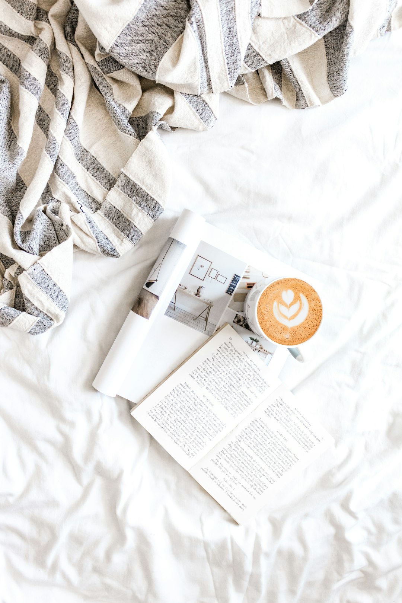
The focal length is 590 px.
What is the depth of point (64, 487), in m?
0.781
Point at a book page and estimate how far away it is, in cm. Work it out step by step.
Pixel: (206, 397)
Edge pixels: (158, 441), (254, 353)
Size in the image = sqrt((254 - 158)^2 + (441 - 353)^2) = 130 px
Physical size: about 17.7 cm
Depth = focal length * physical size / size in the image = 590 * 17.7 / 130 = 80.3 cm
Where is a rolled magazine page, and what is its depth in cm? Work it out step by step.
Pixel: (150, 301)
Edge pixels: (103, 392), (197, 214)
Size in the image = sqrt((197 - 103)^2 + (392 - 214)^2) = 201 px
Physical size: about 26.8 cm
Depth = focal length * physical size / size in the image = 590 * 26.8 / 201 = 78.7 cm
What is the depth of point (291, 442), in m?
0.802
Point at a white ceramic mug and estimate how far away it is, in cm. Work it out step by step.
Pixel: (254, 318)
Edge pixels: (252, 287), (303, 361)
Size in the image = sqrt((303 - 252)^2 + (361 - 287)^2) = 90 px
Physical size: about 11.6 cm
Depth = focal length * physical size / size in the image = 590 * 11.6 / 90 = 76.0 cm
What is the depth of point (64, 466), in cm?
78.2
